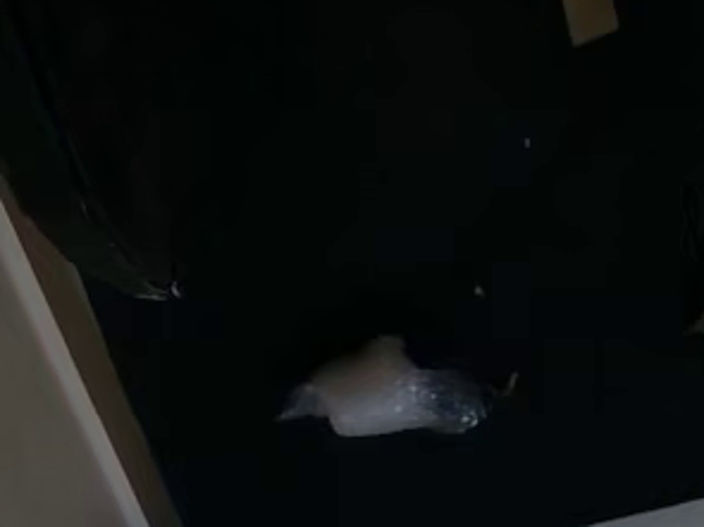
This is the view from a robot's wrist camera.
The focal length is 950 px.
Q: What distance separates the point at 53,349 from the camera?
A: 26.6in
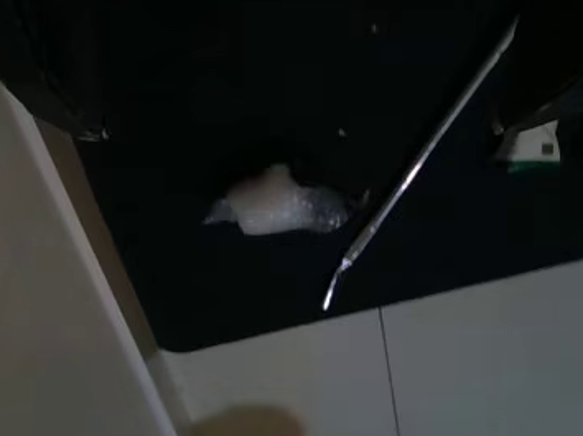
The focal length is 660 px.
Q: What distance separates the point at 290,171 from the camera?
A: 30.7in
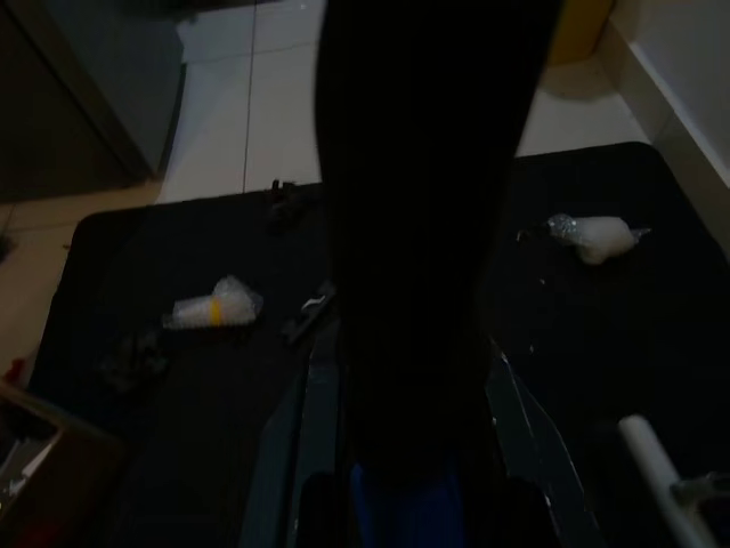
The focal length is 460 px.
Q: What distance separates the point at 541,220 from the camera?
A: 33.1in
